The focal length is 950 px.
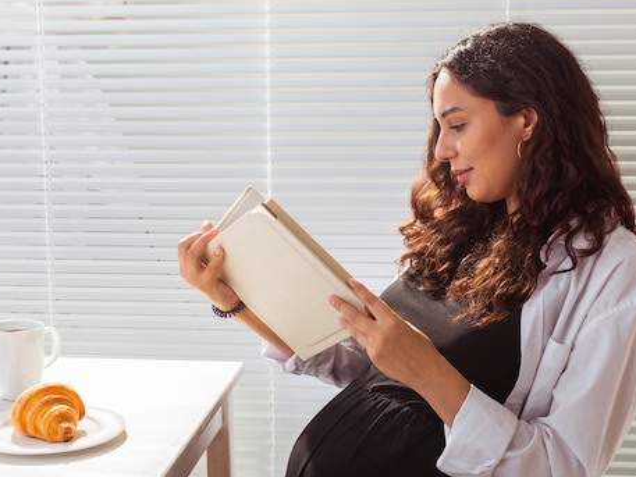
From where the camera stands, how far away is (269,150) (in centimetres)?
200

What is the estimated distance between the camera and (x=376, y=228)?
200 centimetres

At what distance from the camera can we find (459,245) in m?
1.66

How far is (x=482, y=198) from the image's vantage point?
1548 millimetres

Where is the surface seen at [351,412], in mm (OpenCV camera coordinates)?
(54, 282, 1537)

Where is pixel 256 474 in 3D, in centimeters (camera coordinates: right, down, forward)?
(-14, 53, 211)

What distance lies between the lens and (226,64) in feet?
6.50

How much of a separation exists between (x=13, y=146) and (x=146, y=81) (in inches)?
13.4

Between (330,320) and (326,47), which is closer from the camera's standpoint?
(330,320)

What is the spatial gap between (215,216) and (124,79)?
348 mm

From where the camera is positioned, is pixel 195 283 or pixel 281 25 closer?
pixel 195 283

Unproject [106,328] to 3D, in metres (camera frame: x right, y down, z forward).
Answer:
(-0.47, 0.20, 2.10)

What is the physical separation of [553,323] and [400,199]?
651mm

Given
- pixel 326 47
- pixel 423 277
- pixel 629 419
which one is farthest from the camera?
pixel 326 47

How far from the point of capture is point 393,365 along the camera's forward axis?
1.34m

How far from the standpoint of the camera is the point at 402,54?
1.93m

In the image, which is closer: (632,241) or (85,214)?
(632,241)

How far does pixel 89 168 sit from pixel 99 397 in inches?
24.9

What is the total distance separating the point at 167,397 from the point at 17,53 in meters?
0.88

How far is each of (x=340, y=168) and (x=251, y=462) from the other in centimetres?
69

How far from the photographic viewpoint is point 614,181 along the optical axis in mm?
1492

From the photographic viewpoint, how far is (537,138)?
1.48 meters

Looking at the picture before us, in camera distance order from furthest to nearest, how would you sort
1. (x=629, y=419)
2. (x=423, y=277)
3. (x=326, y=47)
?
(x=326, y=47) > (x=423, y=277) > (x=629, y=419)
